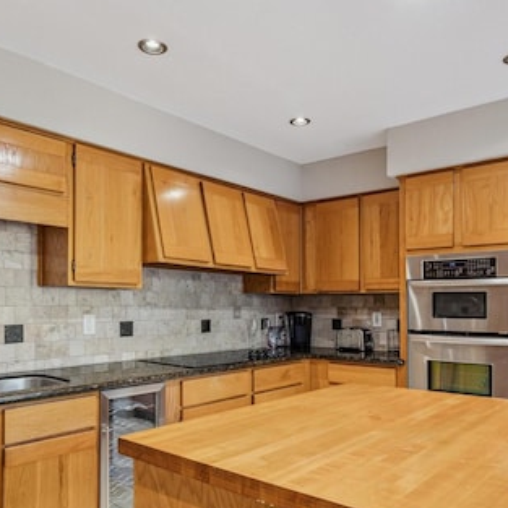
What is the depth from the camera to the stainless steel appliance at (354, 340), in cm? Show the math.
Edges: (334, 340), (373, 340)
True size parallel to the image plane ≈ 35.3 cm
Size in the image = 373 − 334 = 39 px
Focal length ≈ 490 px
Depth = focal length × true size / size in the image = 490 × 35.3 / 39 = 443.5 cm
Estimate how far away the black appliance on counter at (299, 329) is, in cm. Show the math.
Edges: (298, 310), (298, 352)
True size parallel to the image plane ≈ 39.2 cm
Size in the image = 352 − 310 = 42 px
Depth = focal length × true size / size in the image = 490 × 39.2 / 42 = 457.3 cm
